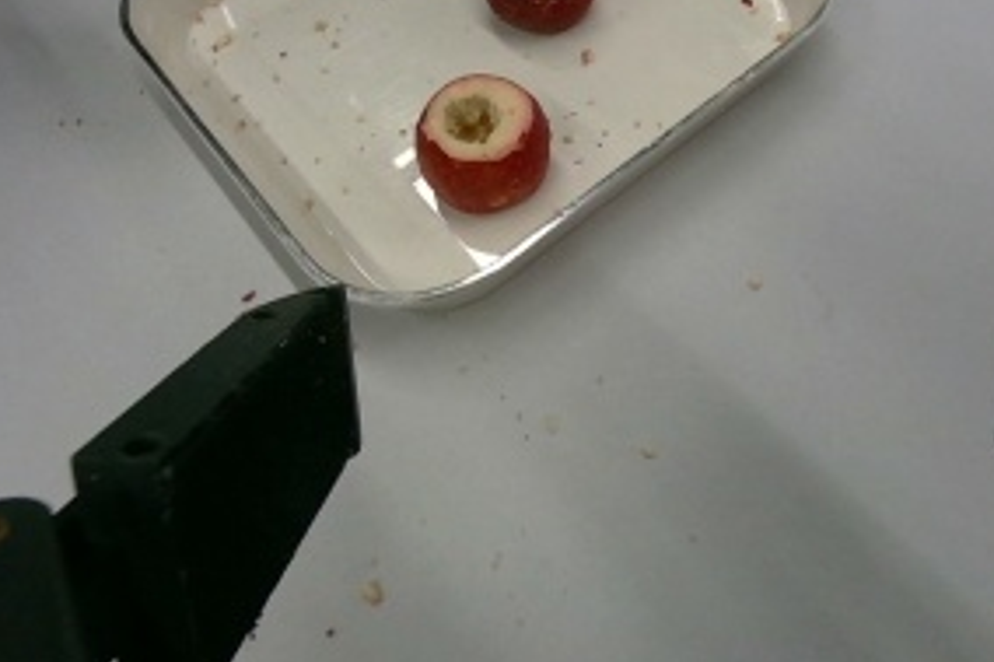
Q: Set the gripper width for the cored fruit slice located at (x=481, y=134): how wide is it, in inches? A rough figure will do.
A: About 1 in across.
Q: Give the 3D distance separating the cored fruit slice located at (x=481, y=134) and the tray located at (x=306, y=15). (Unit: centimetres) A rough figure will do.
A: I'd say 8 cm.
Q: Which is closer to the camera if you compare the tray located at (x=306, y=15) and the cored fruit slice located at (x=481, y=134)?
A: The cored fruit slice.
